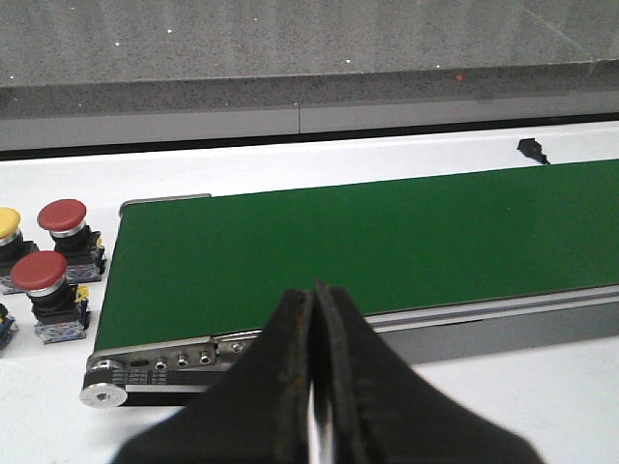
Is the camera more than 78 cm away from point x=549, y=381? Return a boolean.
Answer: false
Roughly how far is point x=563, y=108 from point x=560, y=383 in the actual scene in cm? No need to be exact. Number only.
Answer: 43
At what distance from the camera does point x=350, y=383 appear in cm? No need to be exact. Number only.
Answer: 7
